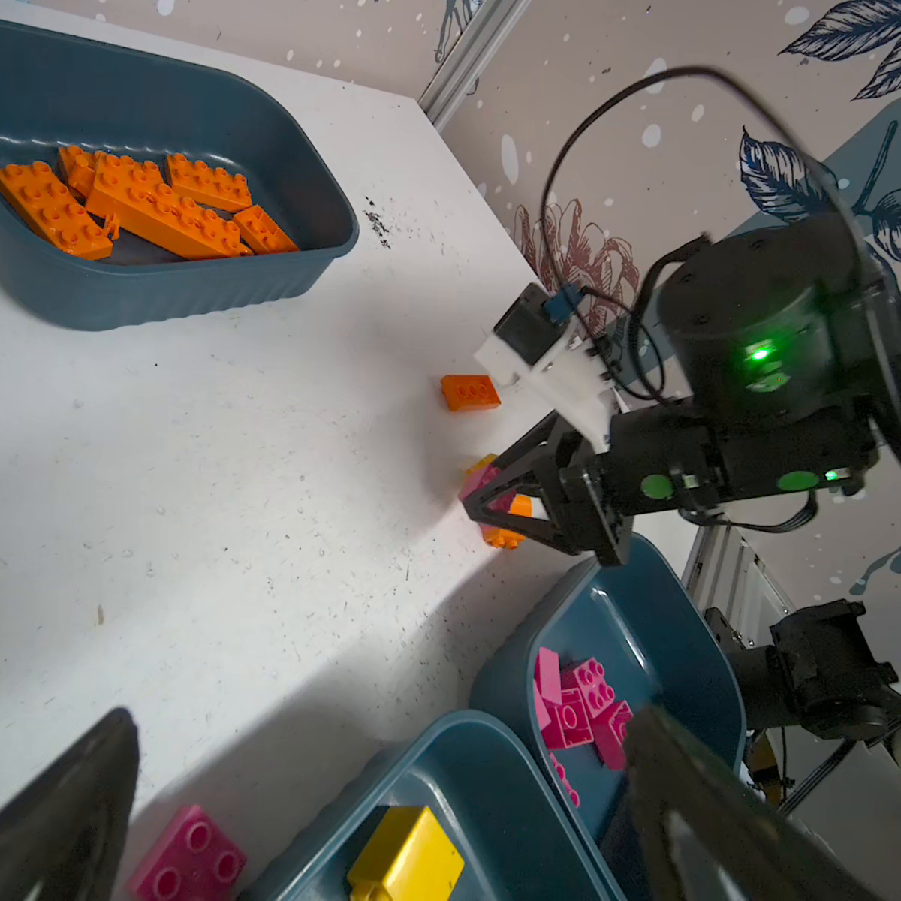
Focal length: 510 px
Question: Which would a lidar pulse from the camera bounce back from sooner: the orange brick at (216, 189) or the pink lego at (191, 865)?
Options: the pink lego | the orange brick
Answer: the pink lego

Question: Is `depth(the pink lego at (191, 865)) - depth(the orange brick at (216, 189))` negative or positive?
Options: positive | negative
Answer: negative

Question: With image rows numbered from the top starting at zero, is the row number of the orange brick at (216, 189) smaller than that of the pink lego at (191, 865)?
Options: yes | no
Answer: yes

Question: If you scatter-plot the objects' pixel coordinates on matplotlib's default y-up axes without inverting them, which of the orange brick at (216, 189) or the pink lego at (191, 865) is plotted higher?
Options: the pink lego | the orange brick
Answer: the pink lego

